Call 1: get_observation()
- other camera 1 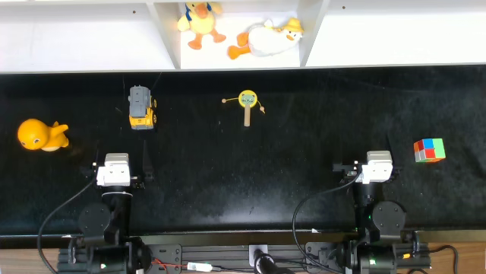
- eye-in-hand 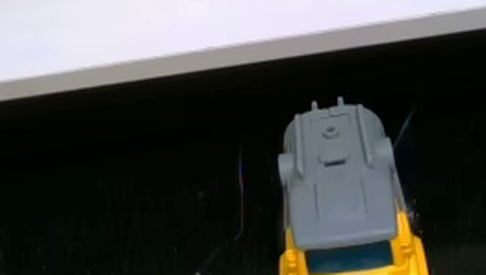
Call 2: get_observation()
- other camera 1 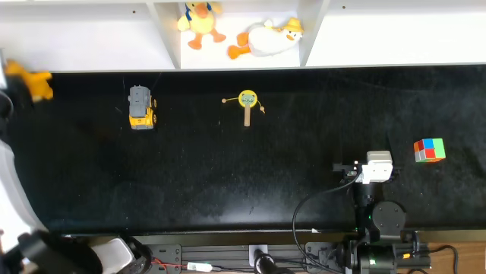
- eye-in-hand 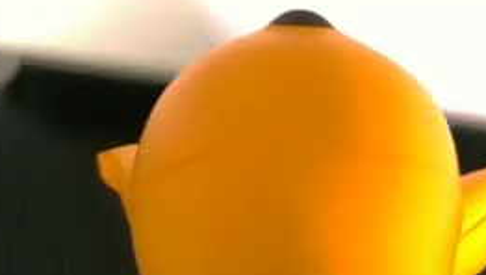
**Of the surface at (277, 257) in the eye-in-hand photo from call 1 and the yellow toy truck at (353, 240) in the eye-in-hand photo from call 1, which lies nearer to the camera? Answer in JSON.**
{"answer": "yellow toy truck at (353, 240) in the eye-in-hand photo from call 1"}

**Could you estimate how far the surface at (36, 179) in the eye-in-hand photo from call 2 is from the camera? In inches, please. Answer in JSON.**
{"answer_in": 14.0}

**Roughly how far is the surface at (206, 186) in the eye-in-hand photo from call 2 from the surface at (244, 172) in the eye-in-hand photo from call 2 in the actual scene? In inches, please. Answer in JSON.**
{"answer_in": 0.2}

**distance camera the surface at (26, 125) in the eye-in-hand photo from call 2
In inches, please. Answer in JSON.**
{"answer_in": 14.5}

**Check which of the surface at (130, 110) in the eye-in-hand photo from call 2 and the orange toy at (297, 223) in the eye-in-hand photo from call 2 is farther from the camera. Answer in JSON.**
{"answer": "surface at (130, 110) in the eye-in-hand photo from call 2"}

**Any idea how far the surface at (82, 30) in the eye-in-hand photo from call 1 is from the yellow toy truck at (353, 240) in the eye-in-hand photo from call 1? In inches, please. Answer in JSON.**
{"answer_in": 8.3}

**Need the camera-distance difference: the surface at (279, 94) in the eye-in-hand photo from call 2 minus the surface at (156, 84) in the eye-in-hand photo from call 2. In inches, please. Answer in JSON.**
{"answer_in": -11.3}

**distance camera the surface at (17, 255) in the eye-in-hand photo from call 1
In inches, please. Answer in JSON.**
{"answer_in": 14.0}

